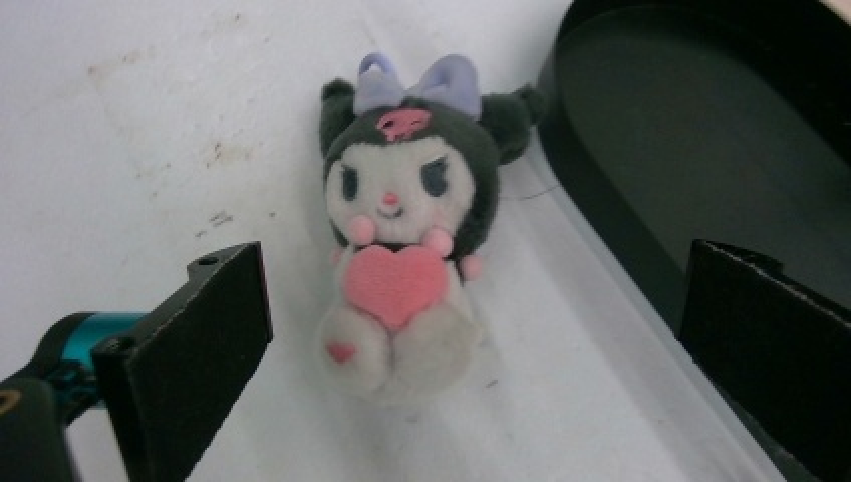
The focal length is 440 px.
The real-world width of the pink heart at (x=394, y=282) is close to 2.9 centimetres.
